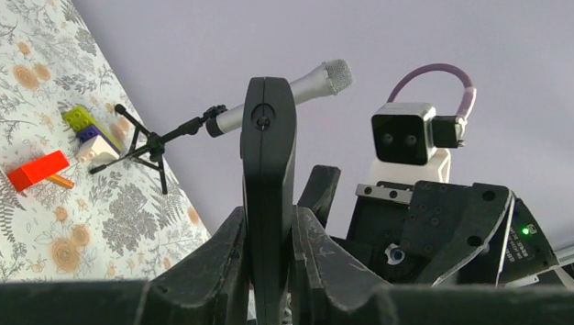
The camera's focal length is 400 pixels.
What is the range offset of point (211, 187) behind point (431, 319) (centimeters)? Return JSON.
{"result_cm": 84.5}
how far point (526, 57) from point (169, 51)
[centimeters] Return JSON.
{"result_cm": 69.5}
Find the depth of point (218, 172). [centimeters] Return JSON.
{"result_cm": 86.6}
